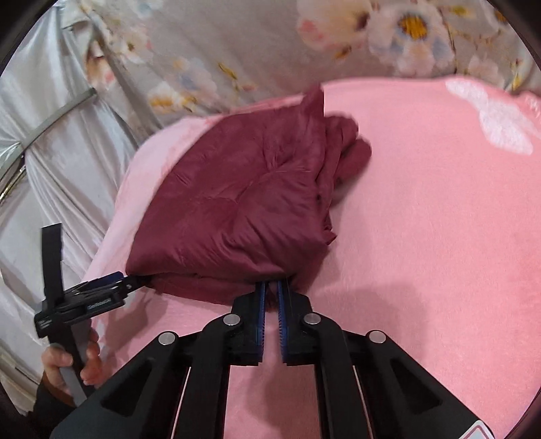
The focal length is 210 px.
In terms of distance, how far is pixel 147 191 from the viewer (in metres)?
0.489

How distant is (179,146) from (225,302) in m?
0.484

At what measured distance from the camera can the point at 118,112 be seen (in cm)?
48.1

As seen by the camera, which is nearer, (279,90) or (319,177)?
(319,177)

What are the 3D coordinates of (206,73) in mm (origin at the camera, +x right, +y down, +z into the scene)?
(-181, -427, 445)

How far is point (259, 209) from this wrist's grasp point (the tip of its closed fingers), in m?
0.048

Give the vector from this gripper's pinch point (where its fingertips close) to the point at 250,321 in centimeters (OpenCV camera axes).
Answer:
(-1.0, 0.2, -5.0)

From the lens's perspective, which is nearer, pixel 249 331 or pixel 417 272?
pixel 249 331

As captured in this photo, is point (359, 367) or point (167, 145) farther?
point (167, 145)

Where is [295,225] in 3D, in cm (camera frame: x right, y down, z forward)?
(1.4, -0.1, 12.0)

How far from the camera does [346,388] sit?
4.2 centimetres

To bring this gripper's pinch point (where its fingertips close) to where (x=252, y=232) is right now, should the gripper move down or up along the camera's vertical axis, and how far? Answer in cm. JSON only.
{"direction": "up", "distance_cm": 3.3}

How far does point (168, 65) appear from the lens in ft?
1.372

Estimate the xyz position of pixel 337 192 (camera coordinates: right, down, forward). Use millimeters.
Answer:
(74, -38, 224)

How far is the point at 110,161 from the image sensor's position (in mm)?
544

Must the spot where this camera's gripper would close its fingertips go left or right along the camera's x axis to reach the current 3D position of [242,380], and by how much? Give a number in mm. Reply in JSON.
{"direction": "left", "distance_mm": 24}

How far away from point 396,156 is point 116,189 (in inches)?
30.93

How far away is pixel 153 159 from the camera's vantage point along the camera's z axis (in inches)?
20.42

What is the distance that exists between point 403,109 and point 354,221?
25.5 cm

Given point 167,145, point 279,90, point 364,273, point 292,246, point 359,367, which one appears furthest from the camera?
point 167,145

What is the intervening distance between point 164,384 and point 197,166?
0.797 feet

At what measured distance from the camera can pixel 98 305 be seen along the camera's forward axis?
0.143m

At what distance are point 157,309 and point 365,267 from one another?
0.790 feet

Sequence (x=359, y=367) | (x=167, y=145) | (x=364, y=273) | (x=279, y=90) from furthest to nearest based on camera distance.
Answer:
1. (x=167, y=145)
2. (x=279, y=90)
3. (x=364, y=273)
4. (x=359, y=367)

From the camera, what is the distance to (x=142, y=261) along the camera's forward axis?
0.175 meters

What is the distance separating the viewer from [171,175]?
0.837ft

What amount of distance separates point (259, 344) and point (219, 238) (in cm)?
7.8
